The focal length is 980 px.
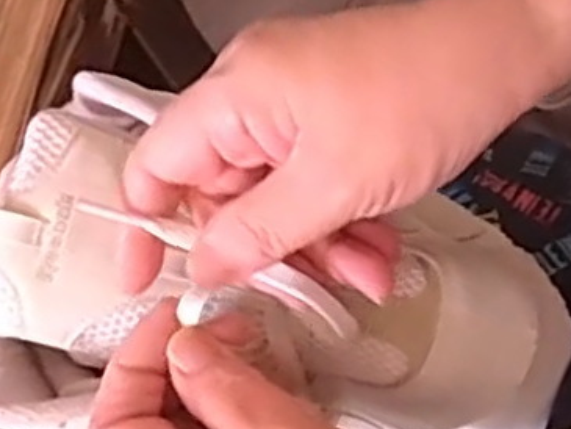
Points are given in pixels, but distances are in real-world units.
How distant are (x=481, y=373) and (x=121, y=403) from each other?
123 mm

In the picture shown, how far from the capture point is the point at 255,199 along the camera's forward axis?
0.297 m

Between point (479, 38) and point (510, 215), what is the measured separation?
155 millimetres

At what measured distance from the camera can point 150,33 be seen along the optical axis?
1.739 feet

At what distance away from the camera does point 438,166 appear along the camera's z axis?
283 millimetres

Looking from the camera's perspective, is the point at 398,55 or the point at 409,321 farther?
the point at 409,321

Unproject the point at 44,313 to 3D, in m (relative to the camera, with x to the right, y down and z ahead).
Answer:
(-0.084, 0.035, 0.360)

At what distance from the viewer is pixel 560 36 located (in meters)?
0.284

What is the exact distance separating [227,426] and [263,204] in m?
0.068

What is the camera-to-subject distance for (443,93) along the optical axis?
0.275 meters

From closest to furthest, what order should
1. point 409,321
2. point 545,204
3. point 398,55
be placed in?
point 398,55
point 409,321
point 545,204

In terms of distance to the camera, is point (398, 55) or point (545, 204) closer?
point (398, 55)

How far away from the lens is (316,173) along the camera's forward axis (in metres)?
0.289

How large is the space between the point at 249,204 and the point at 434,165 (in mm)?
57

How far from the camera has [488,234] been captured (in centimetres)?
41.0

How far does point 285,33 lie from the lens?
290 mm

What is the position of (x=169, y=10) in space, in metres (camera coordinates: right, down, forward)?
(-0.061, -0.109, 0.542)

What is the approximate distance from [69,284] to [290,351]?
8.1 centimetres

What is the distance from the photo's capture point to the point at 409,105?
10.80 inches

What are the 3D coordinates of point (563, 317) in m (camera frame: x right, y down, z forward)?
(0.114, 0.042, 0.390)

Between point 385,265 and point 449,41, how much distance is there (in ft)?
0.267

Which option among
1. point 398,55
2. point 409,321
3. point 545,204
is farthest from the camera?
point 545,204
